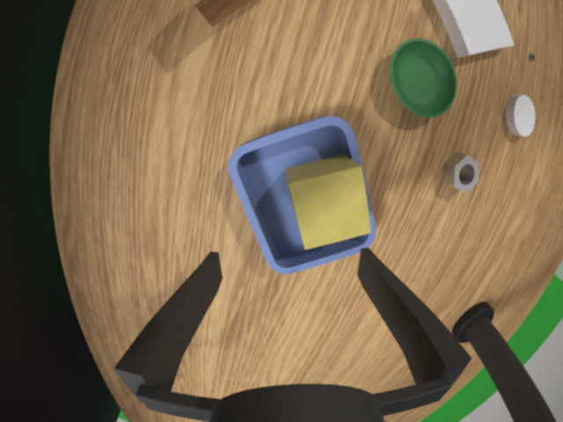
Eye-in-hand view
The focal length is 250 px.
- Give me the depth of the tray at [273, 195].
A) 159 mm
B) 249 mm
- B
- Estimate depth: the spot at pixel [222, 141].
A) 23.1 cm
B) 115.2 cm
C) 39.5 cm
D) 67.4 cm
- A
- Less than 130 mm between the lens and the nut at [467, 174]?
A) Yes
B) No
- B
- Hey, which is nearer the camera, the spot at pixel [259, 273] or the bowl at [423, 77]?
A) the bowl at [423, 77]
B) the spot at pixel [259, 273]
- A
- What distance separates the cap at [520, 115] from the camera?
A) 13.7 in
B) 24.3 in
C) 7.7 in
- C
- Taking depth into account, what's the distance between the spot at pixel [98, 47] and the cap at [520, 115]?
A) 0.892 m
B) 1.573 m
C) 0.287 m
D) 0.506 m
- D
